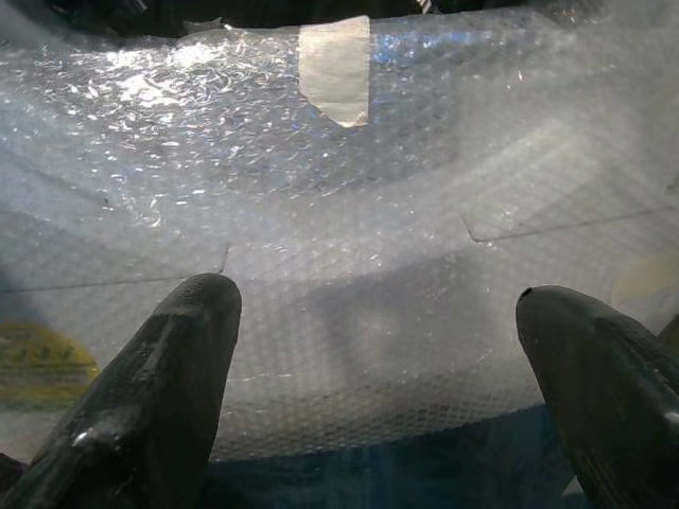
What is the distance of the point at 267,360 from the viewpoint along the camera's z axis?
0.279 metres

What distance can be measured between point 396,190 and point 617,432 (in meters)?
0.181

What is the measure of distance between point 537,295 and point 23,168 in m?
0.232

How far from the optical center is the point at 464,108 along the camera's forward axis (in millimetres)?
224

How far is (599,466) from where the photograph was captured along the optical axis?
0.071m

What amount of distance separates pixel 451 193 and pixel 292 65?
0.109 m

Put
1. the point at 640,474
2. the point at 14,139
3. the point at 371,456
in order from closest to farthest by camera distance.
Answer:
the point at 640,474 < the point at 14,139 < the point at 371,456

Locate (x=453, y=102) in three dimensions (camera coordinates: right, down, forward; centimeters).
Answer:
(5.7, -8.0, 22.1)

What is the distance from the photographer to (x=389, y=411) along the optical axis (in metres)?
0.326

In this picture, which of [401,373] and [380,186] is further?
[401,373]

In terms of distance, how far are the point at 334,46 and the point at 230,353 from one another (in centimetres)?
16.4

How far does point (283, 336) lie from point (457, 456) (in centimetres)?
21.8

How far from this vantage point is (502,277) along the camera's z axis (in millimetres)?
276

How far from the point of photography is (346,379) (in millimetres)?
298

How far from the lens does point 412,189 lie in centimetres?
23.7

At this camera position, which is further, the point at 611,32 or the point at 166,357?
the point at 611,32

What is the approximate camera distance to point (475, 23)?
0.204 meters

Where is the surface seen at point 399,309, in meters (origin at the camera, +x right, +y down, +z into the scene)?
(0.036, 0.033, 0.273)

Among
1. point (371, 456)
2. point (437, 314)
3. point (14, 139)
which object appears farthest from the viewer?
point (371, 456)

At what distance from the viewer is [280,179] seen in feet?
0.728

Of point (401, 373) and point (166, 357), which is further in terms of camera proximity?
point (401, 373)

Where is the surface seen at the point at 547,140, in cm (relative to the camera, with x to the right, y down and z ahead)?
(11.5, -6.5, 24.0)

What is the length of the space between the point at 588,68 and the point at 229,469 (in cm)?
36.4
